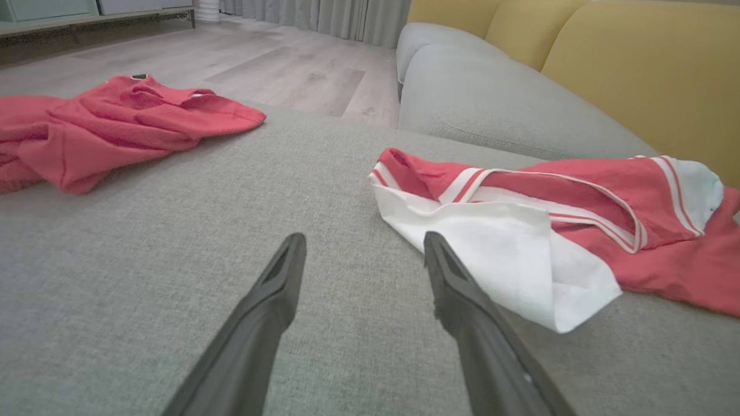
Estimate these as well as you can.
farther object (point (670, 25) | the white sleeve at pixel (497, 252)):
point (670, 25)
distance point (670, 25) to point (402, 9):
2866 mm
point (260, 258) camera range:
167 mm
